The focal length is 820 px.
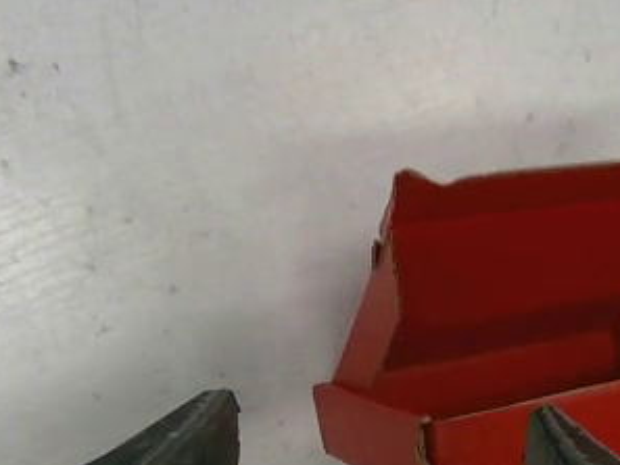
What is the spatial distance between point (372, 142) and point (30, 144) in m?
0.11

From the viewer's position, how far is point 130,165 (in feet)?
0.86

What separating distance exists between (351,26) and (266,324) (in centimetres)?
10.6

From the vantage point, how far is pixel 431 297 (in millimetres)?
249

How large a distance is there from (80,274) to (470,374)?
0.443 ft

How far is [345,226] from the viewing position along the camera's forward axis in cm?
28.1

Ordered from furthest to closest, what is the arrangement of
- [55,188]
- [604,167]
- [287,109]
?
[287,109]
[55,188]
[604,167]

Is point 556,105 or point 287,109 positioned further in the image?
point 556,105

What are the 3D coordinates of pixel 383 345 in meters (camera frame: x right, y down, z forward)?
(0.021, 0.032, 0.230)

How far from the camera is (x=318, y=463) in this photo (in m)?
0.27

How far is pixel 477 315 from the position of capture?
0.27m

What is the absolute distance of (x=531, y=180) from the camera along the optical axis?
0.717ft

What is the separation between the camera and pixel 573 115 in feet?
1.03

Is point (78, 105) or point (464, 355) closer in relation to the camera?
point (78, 105)

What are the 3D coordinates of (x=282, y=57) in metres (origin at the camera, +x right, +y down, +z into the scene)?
(-0.008, -0.057, 0.281)

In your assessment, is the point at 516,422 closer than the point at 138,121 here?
Yes

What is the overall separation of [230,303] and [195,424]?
140 mm

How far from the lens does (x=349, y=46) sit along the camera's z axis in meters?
0.29

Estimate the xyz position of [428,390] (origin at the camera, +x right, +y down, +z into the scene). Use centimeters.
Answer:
(4.2, 5.5, 28.1)

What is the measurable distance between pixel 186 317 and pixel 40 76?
0.08 metres

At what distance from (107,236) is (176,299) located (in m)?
0.03

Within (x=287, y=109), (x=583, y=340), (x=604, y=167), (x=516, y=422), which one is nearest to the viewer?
(x=516, y=422)

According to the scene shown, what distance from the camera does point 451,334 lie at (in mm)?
272
